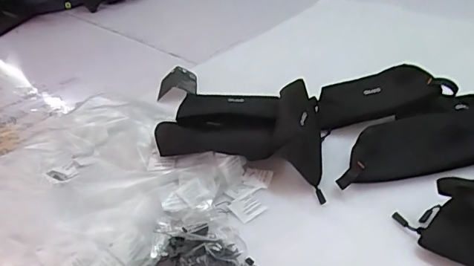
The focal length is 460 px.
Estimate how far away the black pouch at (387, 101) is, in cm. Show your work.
Opposite edges: (319, 122), (454, 83)
Real size ≈ 23.5 cm
Apparent size = sqrt((454 - 319)^2 + (122 - 83)^2) = 141 px
Depth = focal length * real size / apparent size = 460 * 23.5 / 141 = 76.7 cm
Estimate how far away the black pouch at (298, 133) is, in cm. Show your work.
Opposite edges: (299, 79), (323, 203)
Real size ≈ 19.7 cm
Apparent size = sqrt((323 - 299)^2 + (203 - 79)^2) = 126 px
Depth = focal length * real size / apparent size = 460 * 19.7 / 126 = 71.9 cm
